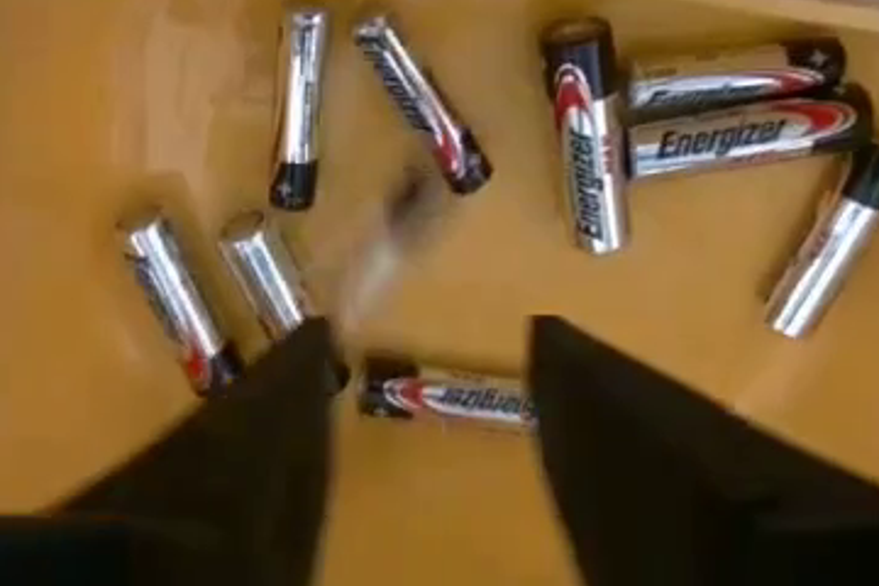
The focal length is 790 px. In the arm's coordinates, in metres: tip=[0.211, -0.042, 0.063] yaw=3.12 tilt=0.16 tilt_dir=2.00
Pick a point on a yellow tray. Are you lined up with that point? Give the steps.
Yellow tray: pixel (111, 62)
Going straight down, the gripper lands at: (398, 167)
Gap right in the picture ≈ -0.057 m
Gap up in the picture ≈ 0.024 m
Picture right, in the arm's axes = (cos(yaw), sin(yaw)) = (cos(3.12), sin(3.12)) = (-1.000, 0.022)
Picture up, in the arm's axes = (-sin(yaw), cos(yaw)) = (-0.022, -1.000)
Move = gap right · picture right + gap up · picture up = -0.057 · (-1.000, 0.022) + 0.024 · (-0.022, -1.000) = (0.056, -0.025) m
Goal = tip + move = (0.211, -0.042) + (0.056, -0.025) = (0.267, -0.067) m
Length of the move = √(0.056² + (-0.025)²) = 0.061 m
Lined up (within 0.02 m)? 0.061 ≥ 0.02, so no
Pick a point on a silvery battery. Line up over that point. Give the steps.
Silvery battery: pixel (296, 150)
Going straight down, the gripper lands at: (398, 167)
Gap right in the picture ≈ -0.021 m
Gap up in the picture ≈ 0.007 m
Picture right, in the arm's axes = (cos(yaw), sin(yaw)) = (cos(3.12), sin(3.12)) = (-1.000, 0.022)
Picture up, in the arm's axes = (-sin(yaw), cos(yaw)) = (-0.022, -1.000)
Move = gap right · picture right + gap up · picture up = -0.021 · (-1.000, 0.022) + 0.007 · (-0.022, -1.000) = (0.021, -0.007) m
Goal = tip + move = (0.211, -0.042) + (0.021, -0.007) = (0.232, -0.049) m
Length of the move = √(0.021² + (-0.007)²) = 0.022 m
Lined up before the move (within 0.02 m)? 0.022 ≥ 0.02, so no
